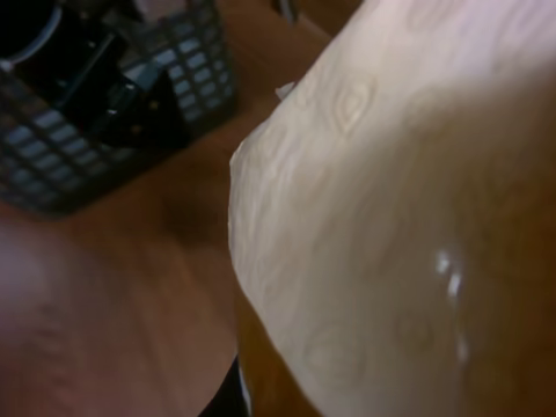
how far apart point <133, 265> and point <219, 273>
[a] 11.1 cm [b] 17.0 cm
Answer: a
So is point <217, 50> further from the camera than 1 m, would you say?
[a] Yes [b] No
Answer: b
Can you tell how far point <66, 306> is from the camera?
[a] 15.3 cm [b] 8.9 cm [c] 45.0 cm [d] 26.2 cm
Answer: c
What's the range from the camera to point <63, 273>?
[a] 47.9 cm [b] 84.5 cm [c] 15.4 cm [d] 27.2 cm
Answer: a
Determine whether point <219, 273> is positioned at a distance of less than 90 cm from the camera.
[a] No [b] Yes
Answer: b
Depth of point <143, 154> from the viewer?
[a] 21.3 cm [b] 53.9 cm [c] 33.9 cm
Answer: b
